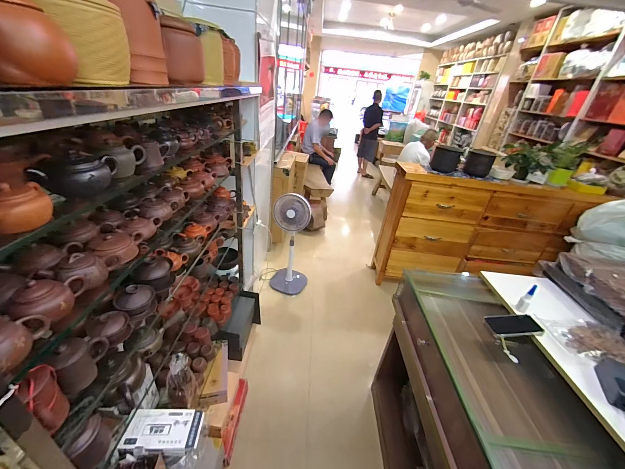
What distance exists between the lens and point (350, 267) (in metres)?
2.547

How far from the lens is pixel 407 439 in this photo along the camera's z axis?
121.3cm

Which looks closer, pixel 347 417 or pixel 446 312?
pixel 446 312

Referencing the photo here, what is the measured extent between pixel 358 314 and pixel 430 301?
3.186ft

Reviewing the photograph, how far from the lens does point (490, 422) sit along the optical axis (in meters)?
0.728

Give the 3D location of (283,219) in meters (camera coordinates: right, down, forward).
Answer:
(-0.219, -0.112, 1.978)

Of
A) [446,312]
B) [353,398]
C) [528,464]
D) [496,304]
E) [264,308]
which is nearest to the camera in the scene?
[528,464]

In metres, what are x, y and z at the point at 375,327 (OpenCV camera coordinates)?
(0.443, 0.653, 1.858)

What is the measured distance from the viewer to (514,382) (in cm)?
82.7

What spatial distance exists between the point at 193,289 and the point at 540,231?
2.475 m

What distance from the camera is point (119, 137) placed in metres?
0.670

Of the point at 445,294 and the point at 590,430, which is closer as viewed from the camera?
the point at 590,430

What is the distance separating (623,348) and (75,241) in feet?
4.958

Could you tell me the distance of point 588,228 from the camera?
5.458 ft

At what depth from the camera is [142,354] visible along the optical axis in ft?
2.482

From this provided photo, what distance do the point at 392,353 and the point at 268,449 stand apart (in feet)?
2.445

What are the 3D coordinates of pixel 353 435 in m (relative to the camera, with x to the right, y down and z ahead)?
(0.208, 1.030, 1.357)

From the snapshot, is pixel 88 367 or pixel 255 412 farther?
pixel 255 412

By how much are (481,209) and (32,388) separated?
2352 mm

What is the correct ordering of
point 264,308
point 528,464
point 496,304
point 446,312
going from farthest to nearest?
point 264,308 > point 446,312 > point 496,304 > point 528,464

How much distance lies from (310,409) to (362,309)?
0.827m

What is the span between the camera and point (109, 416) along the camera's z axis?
0.842m

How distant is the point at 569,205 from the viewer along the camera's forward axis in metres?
1.892
